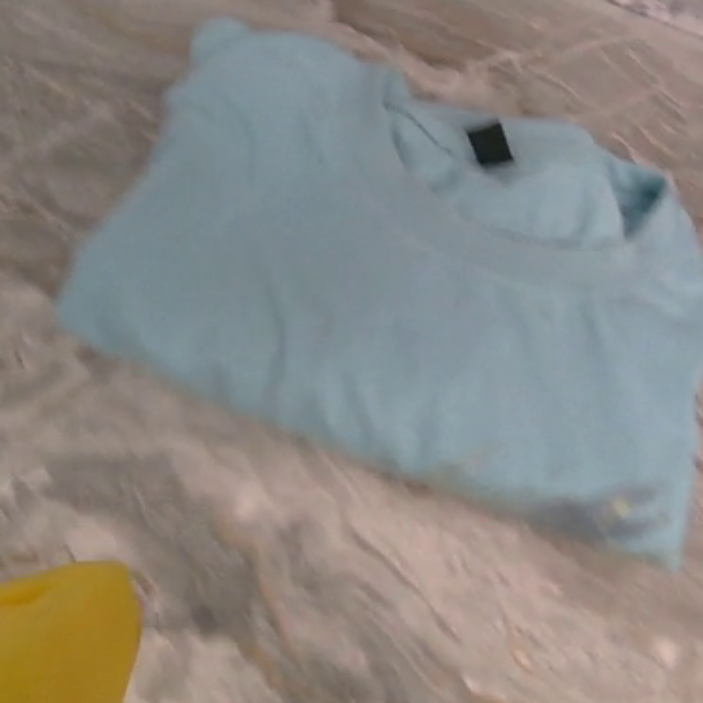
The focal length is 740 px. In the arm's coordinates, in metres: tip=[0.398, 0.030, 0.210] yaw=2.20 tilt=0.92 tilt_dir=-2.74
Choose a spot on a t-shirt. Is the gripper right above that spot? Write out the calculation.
T-shirt: at (414, 325)
Spot straight below the gripper: (300, 647)
Error right in the image ≈ 0.030 m
Error up in the image ≈ 0.111 m
Image right, in the arm's axes = (cos(yaw), sin(yaw)) = (cos(2.20), sin(2.20)) = (-0.589, 0.808)
Image up, in the arm's axes = (-sin(yaw), cos(yaw)) = (-0.808, -0.589)
Move = error right × image right + error up × image up = 0.030 × (-0.589, 0.808) + 0.111 × (-0.808, -0.589) = (-0.107, -0.041) m
Target = tip + move = (0.398, 0.030) + (-0.107, -0.041) = (0.291, -0.011) m
Length of the move = √((-0.107)² + (-0.041)²) = 0.115 m
Lined up (within 0.02 m)? 0.115 ≥ 0.02, so no
